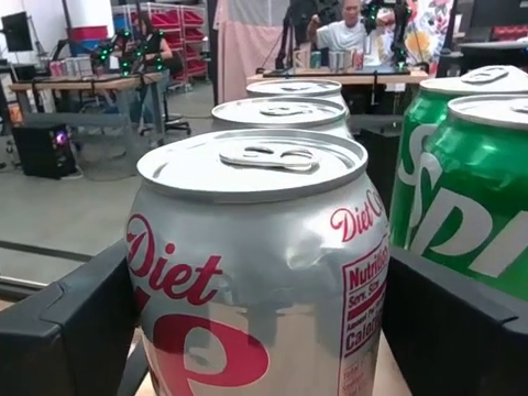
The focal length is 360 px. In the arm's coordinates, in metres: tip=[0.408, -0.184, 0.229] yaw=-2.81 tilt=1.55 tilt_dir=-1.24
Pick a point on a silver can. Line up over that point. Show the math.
Silver can: at (316, 114)
Spot straight below the gripper: (264, 256)
Gap right in the picture ≈ 0.028 m
Gap up in the picture ≈ 0.050 m
Picture right, in the arm's axes = (cos(yaw), sin(yaw)) = (cos(-2.81), sin(-2.81)) = (-0.946, -0.326)
Picture up, in the arm's axes = (-sin(yaw), cos(yaw)) = (0.326, -0.946)
Move = gap right · picture right + gap up · picture up = 0.028 · (-0.946, -0.326) + 0.050 · (0.326, -0.946) = (-0.010, -0.056) m
Goal = tip + move = (0.408, -0.184) + (-0.010, -0.056) = (0.398, -0.240) m
Distance to move = √((-0.010)² + (-0.056)²) = 0.057 m
Lined up already (within 0.02 m)? 0.057 ≥ 0.02, so no
